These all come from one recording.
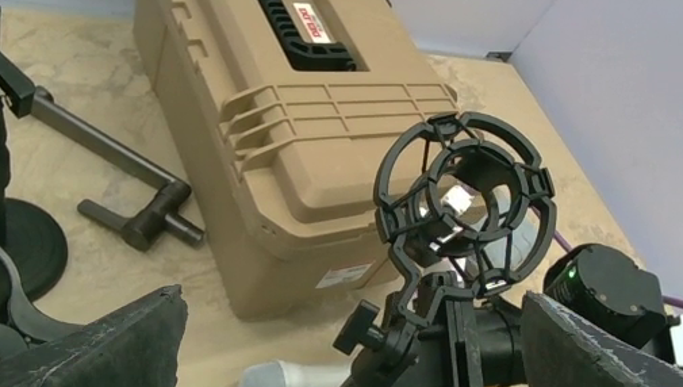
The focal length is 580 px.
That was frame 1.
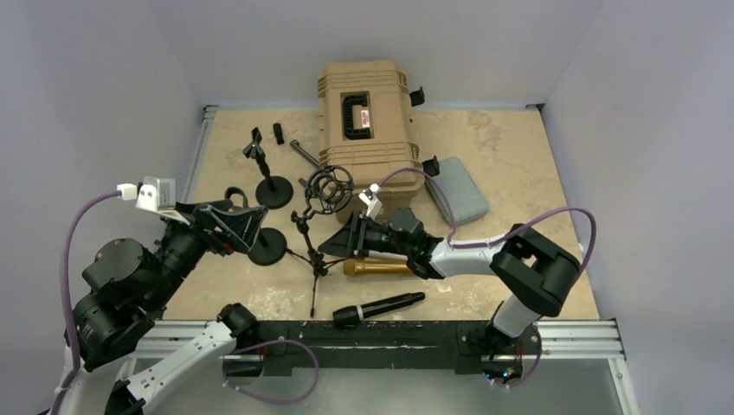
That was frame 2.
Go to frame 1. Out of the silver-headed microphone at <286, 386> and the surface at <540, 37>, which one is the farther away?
the surface at <540, 37>
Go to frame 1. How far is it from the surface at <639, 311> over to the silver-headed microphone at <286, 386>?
290 mm
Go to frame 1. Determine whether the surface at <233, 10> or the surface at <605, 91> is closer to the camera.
the surface at <233, 10>
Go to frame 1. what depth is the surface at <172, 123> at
662 mm
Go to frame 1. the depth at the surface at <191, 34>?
512 mm
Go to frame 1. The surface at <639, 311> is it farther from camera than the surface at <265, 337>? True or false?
false
